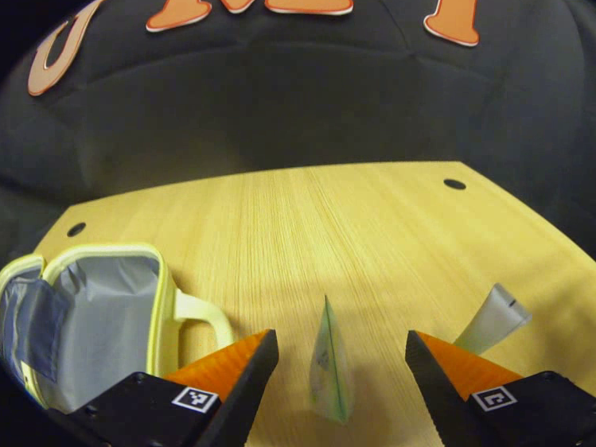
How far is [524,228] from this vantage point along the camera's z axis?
0.336 meters

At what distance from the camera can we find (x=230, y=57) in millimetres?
375

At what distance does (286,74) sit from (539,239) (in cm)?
58.9

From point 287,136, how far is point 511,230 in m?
0.481

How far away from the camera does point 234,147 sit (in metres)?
0.500

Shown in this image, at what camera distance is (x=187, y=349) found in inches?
8.31

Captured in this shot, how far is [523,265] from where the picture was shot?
0.868 feet

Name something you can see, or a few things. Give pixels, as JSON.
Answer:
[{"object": "thin pale-green sachet", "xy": [332, 365]}, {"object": "white tube", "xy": [492, 319]}, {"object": "suitcase", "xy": [95, 320]}]

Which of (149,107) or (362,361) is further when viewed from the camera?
(149,107)

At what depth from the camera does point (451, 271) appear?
0.278m

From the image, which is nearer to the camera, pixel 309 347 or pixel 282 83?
pixel 309 347

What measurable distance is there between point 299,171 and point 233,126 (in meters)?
0.181

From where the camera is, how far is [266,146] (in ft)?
1.665

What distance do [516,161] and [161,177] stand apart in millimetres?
972

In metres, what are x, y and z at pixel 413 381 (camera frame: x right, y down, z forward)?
(0.096, 0.161, 0.168)

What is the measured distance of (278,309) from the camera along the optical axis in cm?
25.9

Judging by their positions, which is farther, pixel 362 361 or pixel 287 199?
pixel 287 199

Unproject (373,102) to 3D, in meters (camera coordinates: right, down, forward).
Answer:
(0.144, -0.286, 0.452)
